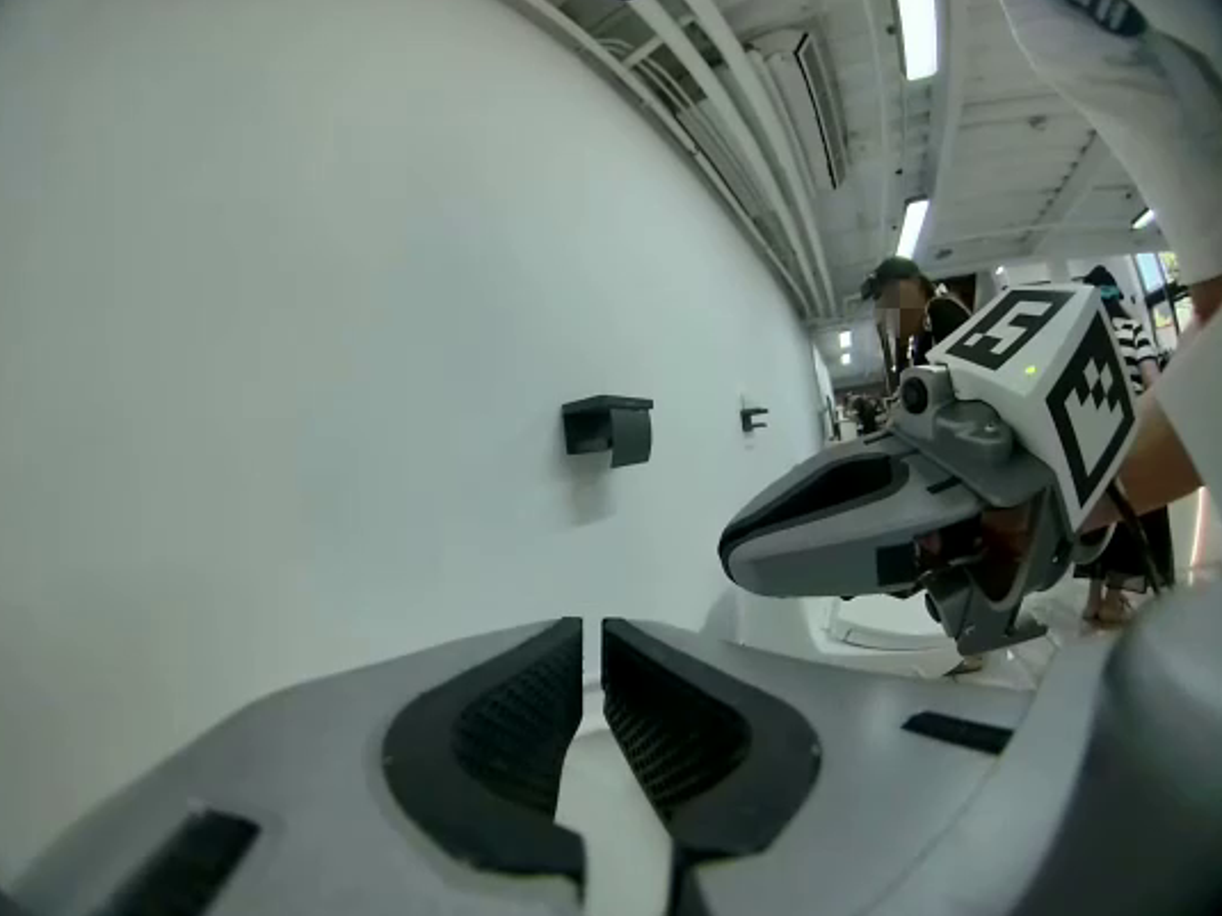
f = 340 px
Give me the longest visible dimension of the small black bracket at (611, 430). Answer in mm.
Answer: 177 mm
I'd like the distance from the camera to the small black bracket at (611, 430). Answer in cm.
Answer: 60.8 cm
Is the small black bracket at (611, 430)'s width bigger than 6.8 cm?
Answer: Yes
